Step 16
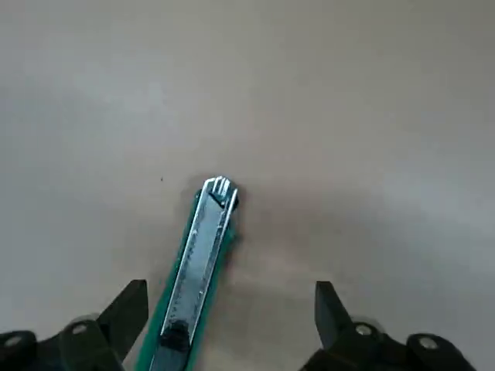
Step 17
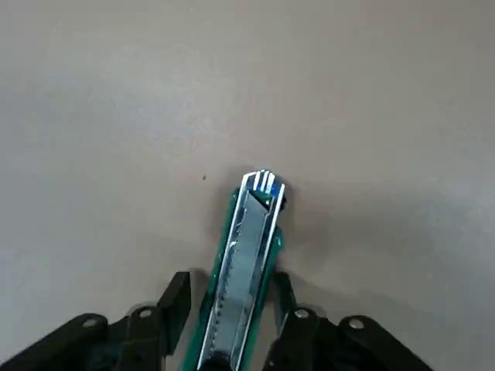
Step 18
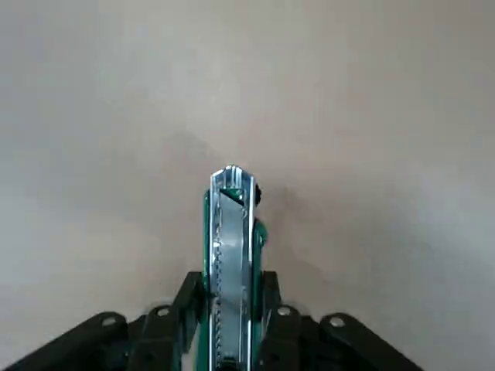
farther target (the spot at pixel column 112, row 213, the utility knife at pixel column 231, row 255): the spot at pixel column 112, row 213
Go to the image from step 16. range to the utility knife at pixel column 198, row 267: 0.182 metres
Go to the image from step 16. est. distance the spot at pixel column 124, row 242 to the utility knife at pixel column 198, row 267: 0.055 metres
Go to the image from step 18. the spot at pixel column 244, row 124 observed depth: 0.209 metres
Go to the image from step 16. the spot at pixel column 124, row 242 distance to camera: 0.196 metres
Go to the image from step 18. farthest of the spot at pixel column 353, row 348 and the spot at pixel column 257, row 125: the spot at pixel column 257, row 125
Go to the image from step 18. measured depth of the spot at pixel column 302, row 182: 0.212 metres
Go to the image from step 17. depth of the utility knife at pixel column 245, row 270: 0.146 metres
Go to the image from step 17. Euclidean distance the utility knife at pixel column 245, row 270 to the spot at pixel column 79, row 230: 0.096 metres
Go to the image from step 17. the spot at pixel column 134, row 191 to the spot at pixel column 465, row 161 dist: 0.169 metres
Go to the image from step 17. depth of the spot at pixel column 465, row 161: 0.145 metres
